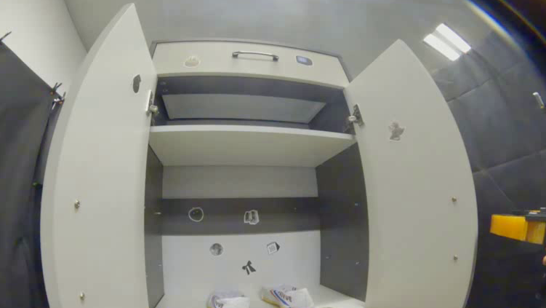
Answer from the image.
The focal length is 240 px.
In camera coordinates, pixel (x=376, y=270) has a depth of 0.394 m.
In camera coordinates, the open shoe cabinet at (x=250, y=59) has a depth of 0.554 m.
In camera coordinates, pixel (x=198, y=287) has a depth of 0.523 m.
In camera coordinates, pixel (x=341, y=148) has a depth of 0.588 m.
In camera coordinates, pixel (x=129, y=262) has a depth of 0.252 m.
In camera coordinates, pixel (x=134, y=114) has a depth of 0.328 m.
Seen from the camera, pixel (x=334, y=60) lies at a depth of 0.644 m.
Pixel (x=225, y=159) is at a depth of 0.631 m.
